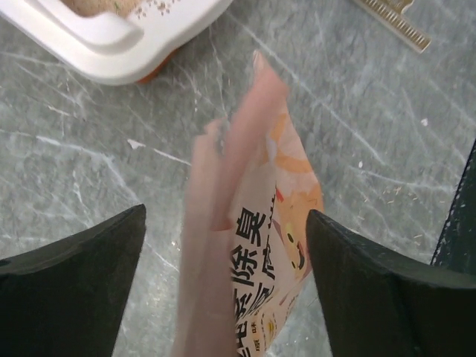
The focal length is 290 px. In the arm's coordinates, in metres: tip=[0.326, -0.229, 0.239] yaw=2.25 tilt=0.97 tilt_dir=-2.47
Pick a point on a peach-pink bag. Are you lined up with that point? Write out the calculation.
Peach-pink bag: at (251, 195)
Where the gripper would land if lowered vertically: (227, 213)
Offset right in the image: about 0.016 m
Offset up in the image: about 0.012 m
Image right, in the arm's axes = (cos(yaw), sin(yaw)) = (cos(2.25), sin(2.25)) = (-0.628, 0.778)
Image up, in the arm's axes = (-sin(yaw), cos(yaw)) = (-0.778, -0.628)
Move = offset right * image right + offset up * image up = 0.016 * (-0.628, 0.778) + 0.012 * (-0.778, -0.628) = (-0.019, 0.005) m
New position = tip + move = (0.326, -0.229) + (-0.019, 0.005) = (0.307, -0.224) m
Distance to move = sqrt((-0.019)^2 + 0.005^2) = 0.01965 m
Lined up (within 0.02 m)? 0.01965 < 0.02, so yes
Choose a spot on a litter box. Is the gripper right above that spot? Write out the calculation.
Litter box: at (116, 50)
Where the gripper would land if lowered vertically: (227, 213)
Offset right in the image: about -0.104 m
Offset up in the image: about 0.143 m
Image right, in the arm's axes = (cos(yaw), sin(yaw)) = (cos(2.25), sin(2.25)) = (-0.628, 0.778)
Image up, in the arm's axes = (-sin(yaw), cos(yaw)) = (-0.778, -0.628)
Move = offset right * image right + offset up * image up = -0.104 * (-0.628, 0.778) + 0.143 * (-0.778, -0.628) = (-0.046, -0.171) m
New position = tip + move = (0.326, -0.229) + (-0.046, -0.171) = (0.280, -0.400) m
Distance to move = sqrt((-0.046)^2 + (-0.171)^2) = 0.177 m
Lined up (within 0.02 m)? 0.177 >= 0.02, so no
